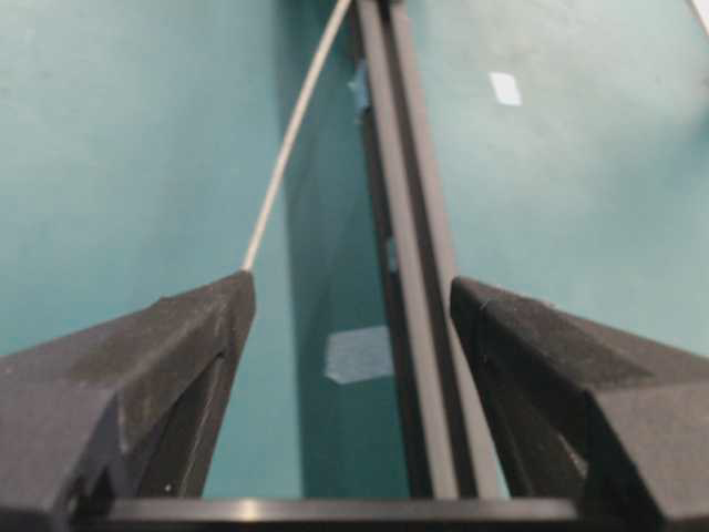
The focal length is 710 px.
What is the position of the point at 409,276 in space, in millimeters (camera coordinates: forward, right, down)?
(219, 21, 5)

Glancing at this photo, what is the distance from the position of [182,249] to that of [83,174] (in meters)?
0.045

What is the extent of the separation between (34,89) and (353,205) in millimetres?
126

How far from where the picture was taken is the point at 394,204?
9.15 inches

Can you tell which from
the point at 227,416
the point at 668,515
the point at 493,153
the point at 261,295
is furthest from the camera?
the point at 493,153

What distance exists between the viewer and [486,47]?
1.102 ft

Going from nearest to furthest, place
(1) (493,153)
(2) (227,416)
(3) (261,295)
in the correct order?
(2) (227,416) < (3) (261,295) < (1) (493,153)

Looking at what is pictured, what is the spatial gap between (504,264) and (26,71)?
196mm

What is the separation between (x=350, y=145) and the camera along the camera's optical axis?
284mm

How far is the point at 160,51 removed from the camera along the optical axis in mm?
284

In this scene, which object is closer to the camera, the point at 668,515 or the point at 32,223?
the point at 668,515

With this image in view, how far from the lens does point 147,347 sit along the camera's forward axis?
0.112 metres

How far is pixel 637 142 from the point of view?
32.9 centimetres

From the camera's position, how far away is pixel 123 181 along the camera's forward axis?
25.1 cm

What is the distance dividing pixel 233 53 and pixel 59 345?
20.3 centimetres

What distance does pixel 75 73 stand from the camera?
26.9 centimetres

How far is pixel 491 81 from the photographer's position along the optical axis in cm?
32.5

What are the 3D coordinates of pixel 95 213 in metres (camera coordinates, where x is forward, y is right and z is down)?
(0.243, -0.085, -0.017)

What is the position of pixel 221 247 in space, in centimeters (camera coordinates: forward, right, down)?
(24.8, -4.3, -0.5)

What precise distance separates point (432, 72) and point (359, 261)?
0.357ft

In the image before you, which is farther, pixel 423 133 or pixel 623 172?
pixel 623 172

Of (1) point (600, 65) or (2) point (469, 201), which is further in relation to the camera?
(1) point (600, 65)

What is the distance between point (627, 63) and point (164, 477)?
32.3 centimetres
